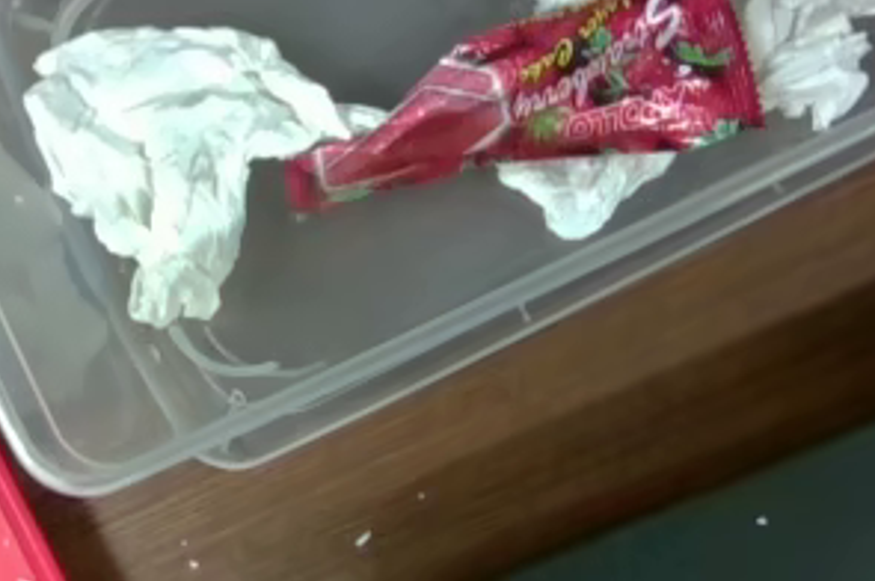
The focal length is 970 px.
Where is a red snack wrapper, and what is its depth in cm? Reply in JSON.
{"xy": [612, 75], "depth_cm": 27.2}
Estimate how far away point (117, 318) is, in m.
0.311
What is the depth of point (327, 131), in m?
0.291
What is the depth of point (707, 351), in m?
0.296
